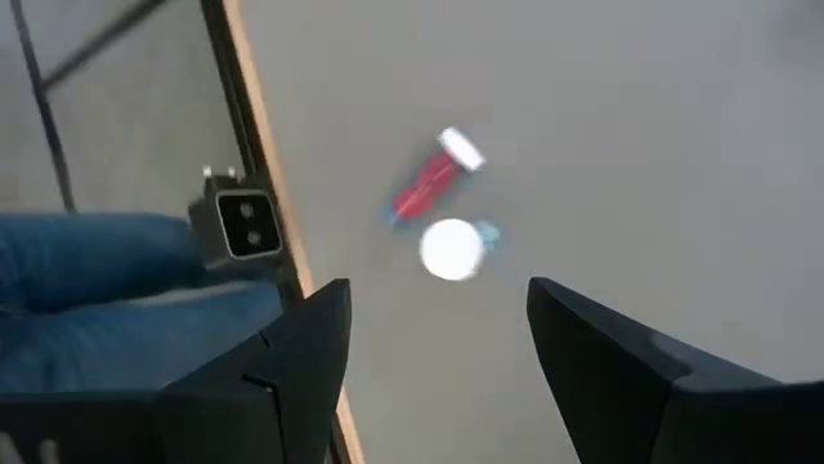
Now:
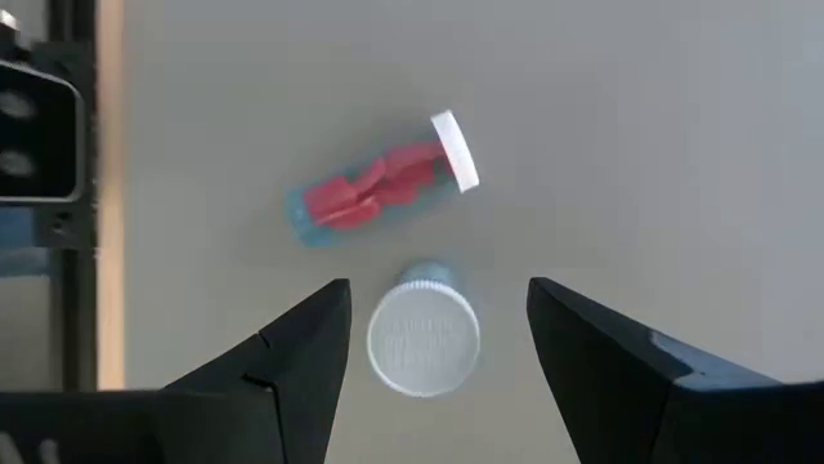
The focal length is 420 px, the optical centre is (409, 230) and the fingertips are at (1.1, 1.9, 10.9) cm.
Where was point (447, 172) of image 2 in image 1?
[459, 167]
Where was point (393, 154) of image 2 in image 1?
[430, 165]
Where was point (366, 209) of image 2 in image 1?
[424, 201]
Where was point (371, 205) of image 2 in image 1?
[426, 197]
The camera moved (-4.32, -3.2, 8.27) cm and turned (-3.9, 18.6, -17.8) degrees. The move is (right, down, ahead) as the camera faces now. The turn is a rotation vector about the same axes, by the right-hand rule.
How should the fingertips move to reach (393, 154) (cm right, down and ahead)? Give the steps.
Same point in image 1: (430, 165)
Lens distortion: small
Corrected for the turn = (430, 165) rotated by (3.9, -18.6, 17.8) degrees = (317, 121)
Parallax in x = 317 - 393 = -76 px
Pixels from centre = 317 - 409 = -92 px
Depth = (focal length × move right - pixels from centre × move ahead) / parallax = (420 × (-4.32) - (-92) × 8.27) / (-76) = (-1814.4 - (-760.84)) / (-76) = -1053.56 / (-76) = 13.9 cm
Right of the camera = (x - centre x) × depth / focal length = (393 - 409) × 13.9 / 420 = -0.5 cm
Down from the camera = (y - centre y) × depth / focal length = (154 - 230) × 13.9 / 420 = -2.5 cm
Offset = (right, down, depth) - fingertips = (-0.5, -2.5, 13.9) - (1.1, 1.9, 10.9) = (-1.6, -4.4, 3.0) cm
Would closing now pinch that exact spot? no
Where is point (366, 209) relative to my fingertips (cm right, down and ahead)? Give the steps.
Same point in image 1: (424, 201)
Lens distortion: small
Corrected for the turn = (424, 201) rotated by (3.9, -18.6, 17.8) degrees = (299, 155)
Parallax in x = 299 - 366 = -67 px
Pixels from centre = 299 - 409 = -110 px
Depth = (focal length × move right - pixels from centre × move ahead) / parallax = (420 × (-4.32) - (-110) × 8.27) / (-67) = (-1814.4 - (-909.7)) / (-67) = -904.7 / (-67) = 13.5 cm
Right of the camera = (x - centre x) × depth / focal length = (366 - 409) × 13.5 / 420 = -1.4 cm
Down from the camera = (y - centre y) × depth / focal length = (209 - 230) × 13.5 / 420 = -0.7 cm
Offset = (right, down, depth) - fingertips = (-1.4, -0.7, 13.5) - (1.1, 1.9, 10.9) = (-2.5, -2.6, 2.6) cm
Would closing now pinch that exact spot? no
